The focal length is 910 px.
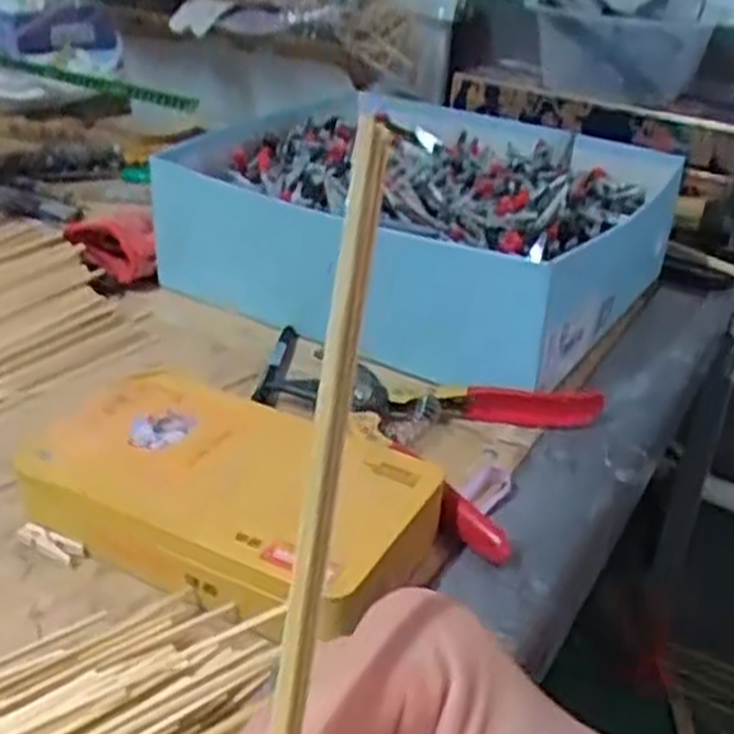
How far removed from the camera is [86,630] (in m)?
0.379

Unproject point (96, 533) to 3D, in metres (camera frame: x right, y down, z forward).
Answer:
(-0.123, 0.076, 0.418)

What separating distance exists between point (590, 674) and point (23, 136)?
954 mm

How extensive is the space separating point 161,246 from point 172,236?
2.0 cm

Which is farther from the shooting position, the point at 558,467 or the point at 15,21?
the point at 15,21

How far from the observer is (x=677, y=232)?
0.780 meters

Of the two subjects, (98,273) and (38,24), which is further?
(38,24)

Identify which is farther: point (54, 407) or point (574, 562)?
point (54, 407)

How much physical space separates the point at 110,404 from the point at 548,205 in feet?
0.947

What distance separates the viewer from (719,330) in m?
0.735

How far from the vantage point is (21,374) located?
0.572m

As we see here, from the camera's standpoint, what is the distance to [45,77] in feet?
3.229

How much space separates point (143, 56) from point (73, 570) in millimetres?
749

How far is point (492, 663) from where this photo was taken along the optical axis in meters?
0.180

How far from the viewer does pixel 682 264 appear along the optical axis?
0.729 metres

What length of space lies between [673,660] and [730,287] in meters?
0.646

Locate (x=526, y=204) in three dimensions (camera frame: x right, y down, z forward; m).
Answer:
(0.103, -0.105, 0.582)

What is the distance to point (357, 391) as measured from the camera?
53.3cm

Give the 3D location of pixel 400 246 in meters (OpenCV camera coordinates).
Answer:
(0.020, -0.072, 0.545)

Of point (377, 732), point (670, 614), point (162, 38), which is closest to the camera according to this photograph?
point (377, 732)

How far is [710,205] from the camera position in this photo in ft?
2.696

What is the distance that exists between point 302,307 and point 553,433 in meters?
0.197

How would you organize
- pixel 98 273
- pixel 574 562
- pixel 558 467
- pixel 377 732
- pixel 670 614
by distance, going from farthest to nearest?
1. pixel 670 614
2. pixel 98 273
3. pixel 558 467
4. pixel 574 562
5. pixel 377 732
